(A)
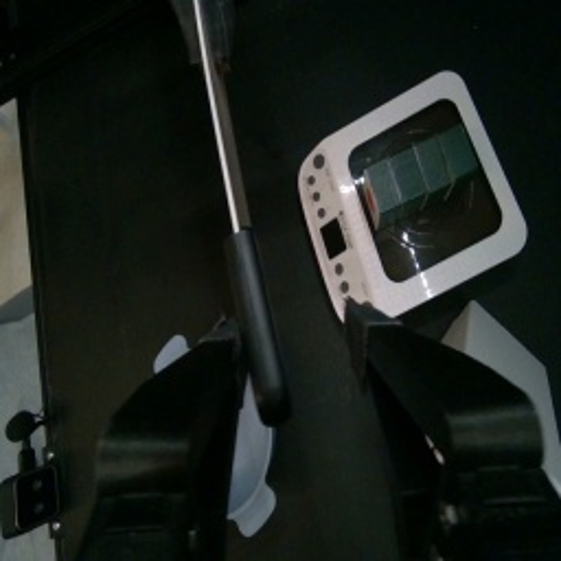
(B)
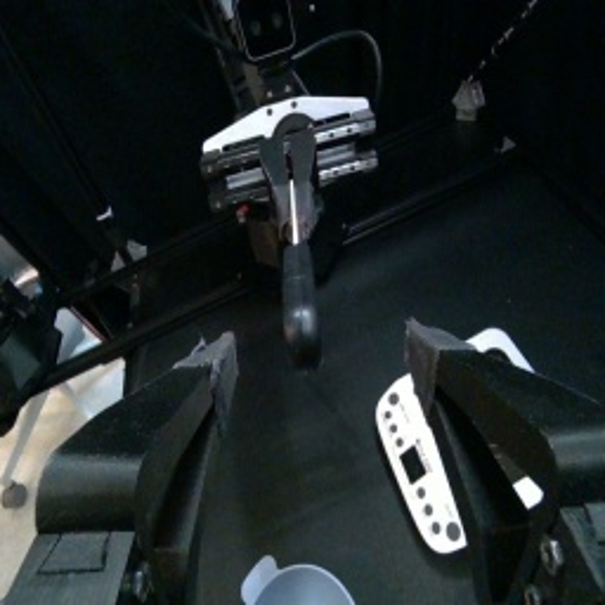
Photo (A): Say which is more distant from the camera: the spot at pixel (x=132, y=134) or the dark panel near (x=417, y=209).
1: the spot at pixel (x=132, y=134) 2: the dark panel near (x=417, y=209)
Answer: 1
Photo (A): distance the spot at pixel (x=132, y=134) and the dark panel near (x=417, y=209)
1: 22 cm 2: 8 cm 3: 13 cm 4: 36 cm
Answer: 4
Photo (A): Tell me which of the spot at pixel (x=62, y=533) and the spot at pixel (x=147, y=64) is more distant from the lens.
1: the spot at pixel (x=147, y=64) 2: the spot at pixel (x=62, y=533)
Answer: 1
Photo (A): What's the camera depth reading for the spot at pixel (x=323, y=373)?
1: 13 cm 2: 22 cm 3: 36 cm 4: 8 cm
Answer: 3
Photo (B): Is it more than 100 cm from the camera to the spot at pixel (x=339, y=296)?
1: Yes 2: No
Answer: 2
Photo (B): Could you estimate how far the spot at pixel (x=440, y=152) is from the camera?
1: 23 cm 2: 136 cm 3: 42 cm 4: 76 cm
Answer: 4
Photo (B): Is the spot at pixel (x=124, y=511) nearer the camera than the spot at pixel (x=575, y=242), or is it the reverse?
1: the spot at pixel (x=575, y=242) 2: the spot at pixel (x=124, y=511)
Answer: 2
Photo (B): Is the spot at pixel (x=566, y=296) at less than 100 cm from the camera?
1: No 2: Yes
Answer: 2
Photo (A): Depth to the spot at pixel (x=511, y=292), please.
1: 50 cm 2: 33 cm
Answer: 2
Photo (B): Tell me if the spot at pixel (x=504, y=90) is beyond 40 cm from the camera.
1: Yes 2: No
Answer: 1
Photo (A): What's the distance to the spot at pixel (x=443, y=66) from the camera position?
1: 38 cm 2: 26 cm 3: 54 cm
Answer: 1
